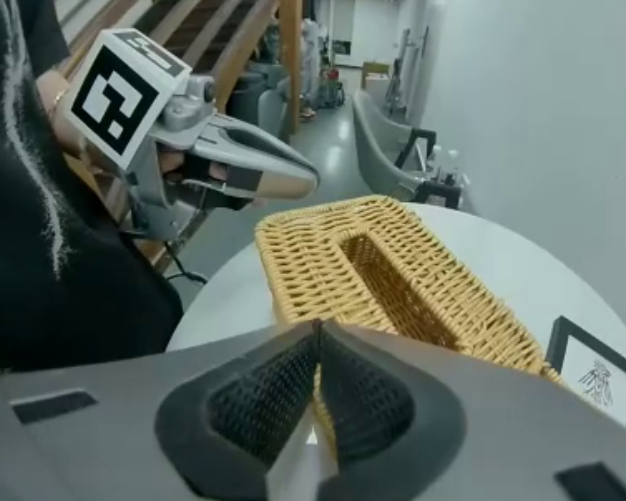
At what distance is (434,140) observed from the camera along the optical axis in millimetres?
990

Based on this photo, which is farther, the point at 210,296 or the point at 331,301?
the point at 210,296

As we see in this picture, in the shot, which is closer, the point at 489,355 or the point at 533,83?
the point at 489,355

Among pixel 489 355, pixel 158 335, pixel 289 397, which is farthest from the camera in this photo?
pixel 158 335

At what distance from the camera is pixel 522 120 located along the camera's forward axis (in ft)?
1.949

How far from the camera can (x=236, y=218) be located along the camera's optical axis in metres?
1.559

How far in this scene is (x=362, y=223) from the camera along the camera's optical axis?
0.672 feet

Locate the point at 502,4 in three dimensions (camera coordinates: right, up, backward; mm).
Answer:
(823, 996, -587)

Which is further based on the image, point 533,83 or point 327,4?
point 327,4

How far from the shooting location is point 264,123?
1.676 metres

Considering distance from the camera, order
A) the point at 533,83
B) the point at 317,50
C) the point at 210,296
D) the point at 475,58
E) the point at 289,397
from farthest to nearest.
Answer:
the point at 317,50
the point at 475,58
the point at 533,83
the point at 210,296
the point at 289,397

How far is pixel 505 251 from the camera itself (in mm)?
314

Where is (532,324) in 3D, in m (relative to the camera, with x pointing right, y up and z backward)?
(0.247, -0.096, -0.237)

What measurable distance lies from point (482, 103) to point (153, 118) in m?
1.287

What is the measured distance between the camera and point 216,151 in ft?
0.517

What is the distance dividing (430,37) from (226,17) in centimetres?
234.4

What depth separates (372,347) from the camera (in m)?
0.090

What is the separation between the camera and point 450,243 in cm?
33.7

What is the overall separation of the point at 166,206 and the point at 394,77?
412.1 cm

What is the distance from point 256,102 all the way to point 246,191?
1651 mm

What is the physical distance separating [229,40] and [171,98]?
1.675m

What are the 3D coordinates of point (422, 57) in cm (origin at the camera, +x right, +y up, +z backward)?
(139.6, 235.8, -240.3)
